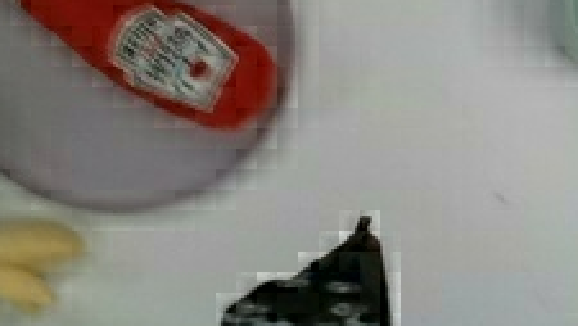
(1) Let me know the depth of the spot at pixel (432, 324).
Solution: About 632 millimeters.
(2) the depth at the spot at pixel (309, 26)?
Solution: About 626 millimeters.
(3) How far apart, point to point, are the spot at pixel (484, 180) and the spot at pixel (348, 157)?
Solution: About 110 millimeters.
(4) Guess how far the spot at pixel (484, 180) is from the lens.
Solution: About 623 millimeters.
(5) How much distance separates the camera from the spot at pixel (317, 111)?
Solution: About 630 millimeters.
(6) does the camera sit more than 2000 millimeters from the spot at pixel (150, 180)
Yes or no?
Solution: No.
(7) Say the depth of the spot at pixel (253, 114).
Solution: About 606 millimeters.
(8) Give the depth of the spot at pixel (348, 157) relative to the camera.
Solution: About 630 millimeters.
